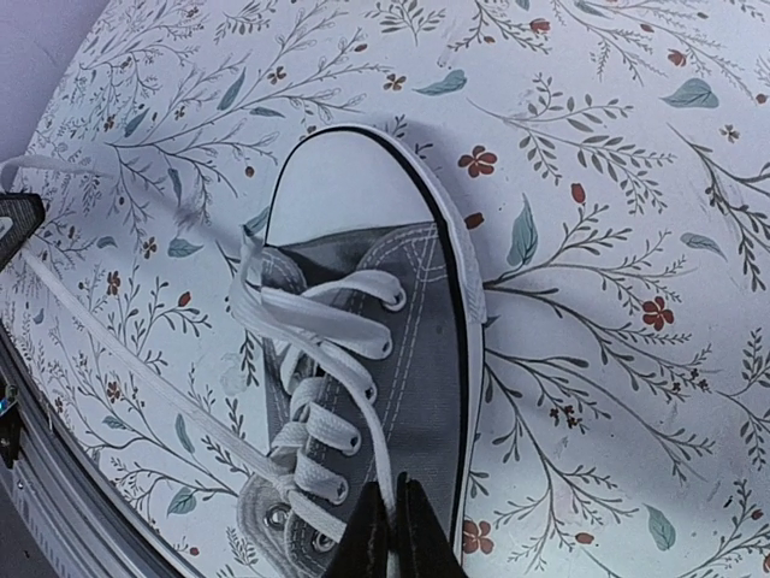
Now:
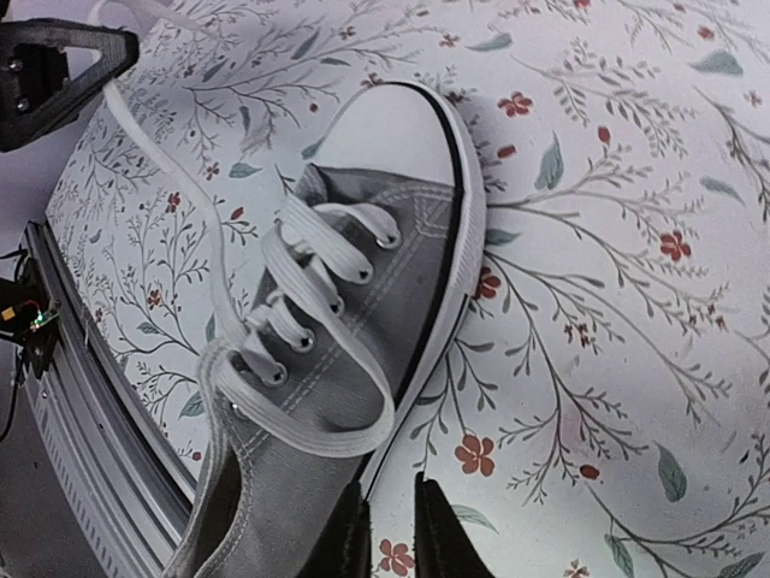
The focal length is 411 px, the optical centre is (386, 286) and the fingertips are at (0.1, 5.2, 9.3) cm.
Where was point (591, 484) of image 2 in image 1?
[587, 548]
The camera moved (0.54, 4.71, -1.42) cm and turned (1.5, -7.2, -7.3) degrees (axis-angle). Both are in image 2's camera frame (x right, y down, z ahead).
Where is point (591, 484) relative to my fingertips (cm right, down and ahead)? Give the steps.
Match in image 1: (587, 548)
Lens distortion: too large to triangulate
Depth by eye ≈ 13.7 cm
Right of the camera ≈ 8.2 cm
Down from the camera ≈ 7.9 cm
From the fingertips = (right, down, depth) − fingertips = (8.2, 7.9, 13.7) − (0.1, 5.2, 9.3) = (8.1, 2.7, 4.4) cm
Is that point where the fingertips would close? no
